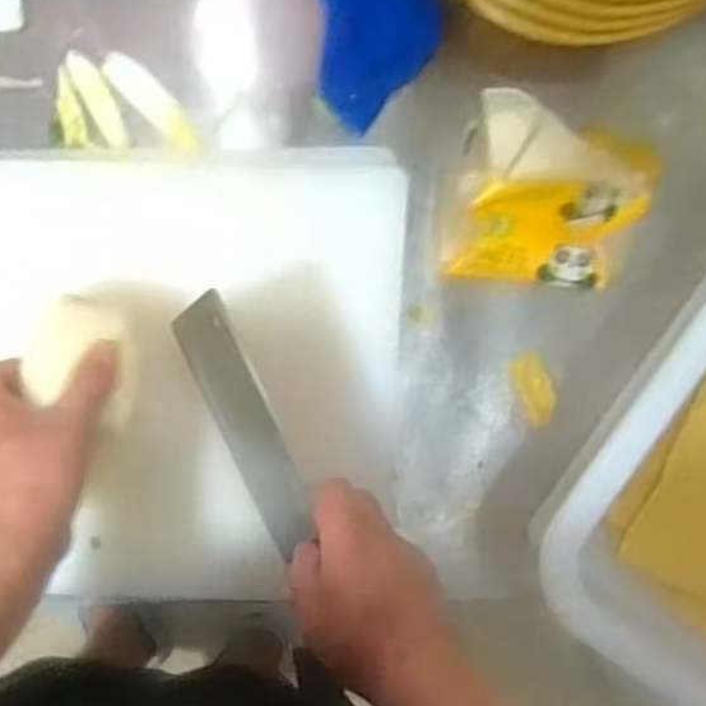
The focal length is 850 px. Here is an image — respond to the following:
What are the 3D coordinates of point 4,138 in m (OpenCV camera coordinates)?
(-0.246, -0.149, 0.599)

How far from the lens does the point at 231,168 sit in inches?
25.01

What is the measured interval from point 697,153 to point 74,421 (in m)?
0.48

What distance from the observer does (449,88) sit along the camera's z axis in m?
0.65

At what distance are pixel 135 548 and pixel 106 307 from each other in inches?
6.74

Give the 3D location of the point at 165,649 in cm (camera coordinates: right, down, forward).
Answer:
(-30.7, 48.6, 131.2)

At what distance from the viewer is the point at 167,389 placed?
0.58 m

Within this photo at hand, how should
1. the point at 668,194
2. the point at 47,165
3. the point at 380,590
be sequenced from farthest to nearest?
the point at 668,194 > the point at 47,165 > the point at 380,590

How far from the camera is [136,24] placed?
649 mm

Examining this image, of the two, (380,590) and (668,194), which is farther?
(668,194)

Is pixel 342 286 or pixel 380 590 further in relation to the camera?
pixel 342 286

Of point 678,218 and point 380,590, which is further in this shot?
point 678,218

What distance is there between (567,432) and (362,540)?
24.0 centimetres

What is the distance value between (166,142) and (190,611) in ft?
3.04

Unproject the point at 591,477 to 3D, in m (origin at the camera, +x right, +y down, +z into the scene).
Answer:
(0.130, 0.074, 0.509)

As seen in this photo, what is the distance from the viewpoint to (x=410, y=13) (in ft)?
2.10

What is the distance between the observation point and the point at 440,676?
43.9cm

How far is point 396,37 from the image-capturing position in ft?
2.10

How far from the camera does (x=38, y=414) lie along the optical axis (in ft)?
1.53

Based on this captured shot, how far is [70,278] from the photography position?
2.035 ft

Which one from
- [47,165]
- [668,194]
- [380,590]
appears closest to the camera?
[380,590]

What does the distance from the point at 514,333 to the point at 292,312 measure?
166 millimetres

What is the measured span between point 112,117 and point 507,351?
12.71 inches
